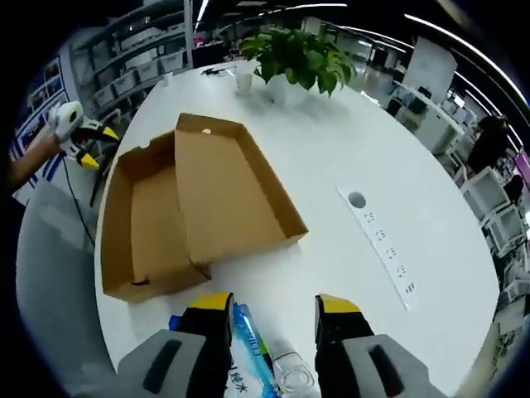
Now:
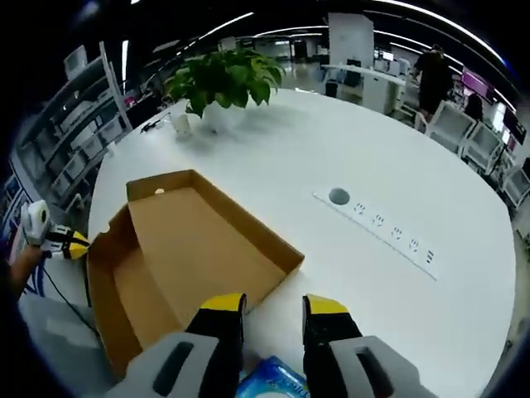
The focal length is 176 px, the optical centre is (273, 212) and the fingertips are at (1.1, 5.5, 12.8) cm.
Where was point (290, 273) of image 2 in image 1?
[289, 238]
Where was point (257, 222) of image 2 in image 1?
[281, 189]
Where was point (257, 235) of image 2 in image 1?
[277, 198]
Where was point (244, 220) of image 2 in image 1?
[271, 183]
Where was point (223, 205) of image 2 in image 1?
[258, 164]
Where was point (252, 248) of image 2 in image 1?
[267, 206]
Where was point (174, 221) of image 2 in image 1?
[212, 159]
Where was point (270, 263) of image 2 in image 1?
[276, 224]
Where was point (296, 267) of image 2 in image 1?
[297, 236]
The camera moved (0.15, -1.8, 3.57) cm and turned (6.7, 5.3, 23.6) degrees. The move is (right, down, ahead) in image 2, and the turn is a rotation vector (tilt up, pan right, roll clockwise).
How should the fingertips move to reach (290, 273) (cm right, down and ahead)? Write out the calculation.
Same point in image 1: (289, 238)
Lens distortion: too large to triangulate
Depth: about 20.6 cm
Right of the camera: about 2.1 cm
Down from the camera: about 7.5 cm
Offset = (right, down, depth) - fingertips = (2.1, 7.5, 20.6) - (1.1, 5.5, 12.8) = (1.0, 2.0, 7.8) cm
Would the fingertips close on that exact spot? no
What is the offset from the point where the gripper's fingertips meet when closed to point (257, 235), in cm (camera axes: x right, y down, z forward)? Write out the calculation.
Same point in image 1: (277, 198)
Lens distortion: small
With the camera's turn undone = (277, 198) rotated by (-6.7, -5.3, -23.6) degrees = (259, 221)
Shift in y = 221 - 235 = -14 px
Pixels from centre = 221 - 212 = 9 px
Depth = (focal length * move down - pixels from centre * move ahead) / shift = (176 * (-1.8) - 9 * 3.57) / (-14) = (-316.8 - 32.13) / (-14) = -348.93 / (-14) = 24.9 cm
Right of the camera = (x - centre x) * depth / focal length = (257 - 273) * 24.9 / 176 = -2.3 cm
Down from the camera = (y - centre y) * depth / focal length = (235 - 212) * 24.9 / 176 = 3.3 cm
Offset = (right, down, depth) - fingertips = (-2.3, 3.3, 24.9) - (1.1, 5.5, 12.8) = (-3.4, -2.2, 12.1) cm
Would the fingertips close on that exact spot? no
